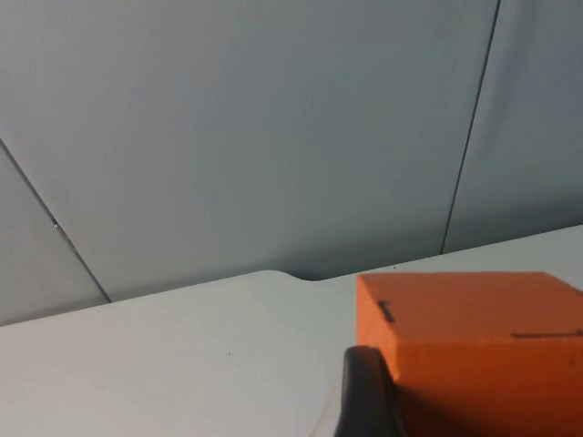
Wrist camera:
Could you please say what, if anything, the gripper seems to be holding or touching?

It isn't clear that the gripper is holding anything, as the orange block and dark part at the lower right may belong to the gripper itself.

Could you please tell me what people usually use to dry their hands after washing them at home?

A towel.

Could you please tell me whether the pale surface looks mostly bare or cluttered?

The pale surface looks mostly bare.

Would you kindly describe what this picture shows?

A boxy orange object and a dark part beside it appear at the lower right, in front of a pale flat surface and smooth grey panels with thin dark seams.

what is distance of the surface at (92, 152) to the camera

around 479mm

